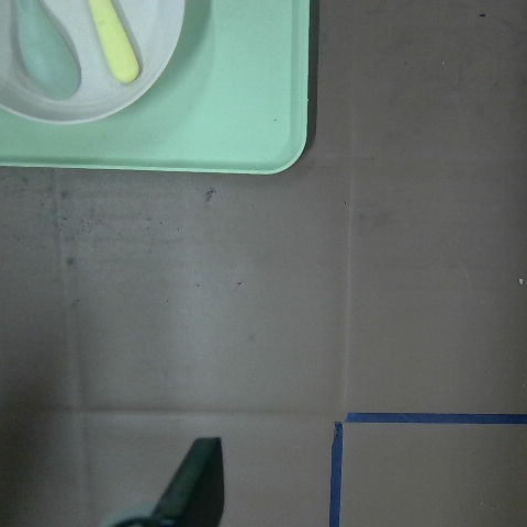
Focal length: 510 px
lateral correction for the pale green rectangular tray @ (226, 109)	106 millimeters left.
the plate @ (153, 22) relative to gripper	161 millimeters left, 225 millimeters up and 268 millimeters forward.
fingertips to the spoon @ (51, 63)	245 millimeters left, 194 millimeters up and 267 millimeters forward.
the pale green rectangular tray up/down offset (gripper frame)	159 millimeters up.
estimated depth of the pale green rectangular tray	420 millimeters.
